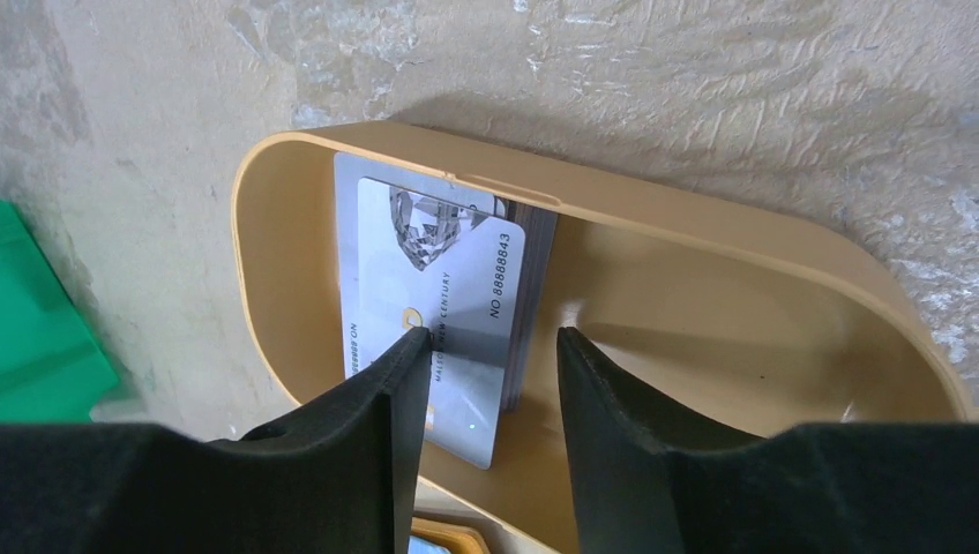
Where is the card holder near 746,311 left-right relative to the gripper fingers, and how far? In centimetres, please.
right by 6.6 centimetres
